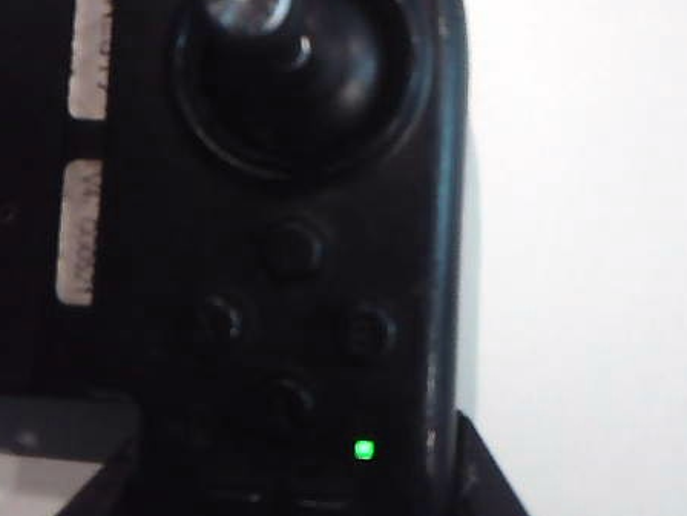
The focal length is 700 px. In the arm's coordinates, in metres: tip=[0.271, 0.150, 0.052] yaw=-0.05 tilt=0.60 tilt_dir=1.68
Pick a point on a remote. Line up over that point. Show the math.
Remote: pixel (172, 59)
Spot straight below the gripper: (308, 452)
Gap right in the image ≈ -0.016 m
Gap up in the image ≈ 0.051 m
Image right, in the arm's axes = (cos(yaw), sin(yaw)) = (cos(-0.05), sin(-0.05)) = (0.999, -0.050)
Image up, in the arm's axes = (-sin(yaw), cos(yaw)) = (0.050, 0.999)
Move = gap right × image right + gap up × image up = -0.016 × (0.999, -0.050) + 0.051 × (0.050, 0.999) = (-0.013, 0.052) m
New position = tip + move = (0.271, 0.150) + (-0.013, 0.052) = (0.258, 0.202) m
Distance to move = √((-0.013)² + 0.052²) = 0.054 m
Lined up before the move (within 0.02 m)? 0.054 ≥ 0.02, so no
